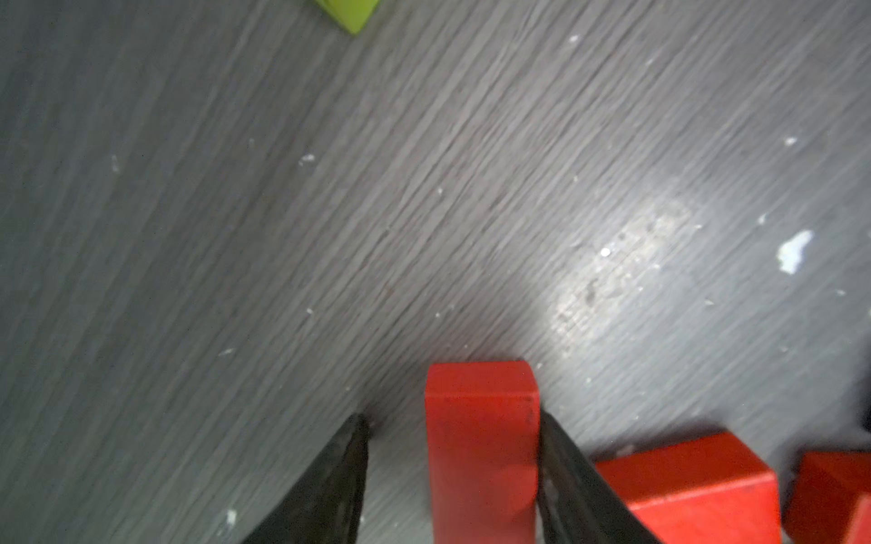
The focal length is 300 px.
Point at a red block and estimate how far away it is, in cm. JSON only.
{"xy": [482, 397], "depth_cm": 7.4}
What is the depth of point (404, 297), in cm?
8.4
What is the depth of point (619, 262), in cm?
8.0
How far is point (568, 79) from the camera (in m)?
0.071
